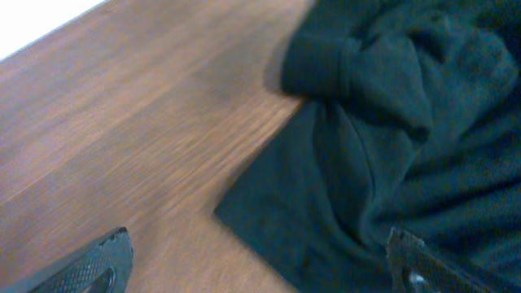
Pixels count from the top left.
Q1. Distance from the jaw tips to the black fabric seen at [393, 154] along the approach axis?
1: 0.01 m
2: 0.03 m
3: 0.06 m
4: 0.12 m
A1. 4: 0.12 m

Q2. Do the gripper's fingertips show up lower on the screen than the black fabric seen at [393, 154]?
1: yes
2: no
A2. 1: yes

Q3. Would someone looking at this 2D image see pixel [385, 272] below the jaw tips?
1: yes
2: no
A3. 1: yes

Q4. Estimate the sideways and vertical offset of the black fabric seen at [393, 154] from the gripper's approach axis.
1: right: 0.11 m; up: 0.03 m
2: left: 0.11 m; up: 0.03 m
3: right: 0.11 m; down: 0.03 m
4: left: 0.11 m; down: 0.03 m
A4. 3: right: 0.11 m; down: 0.03 m

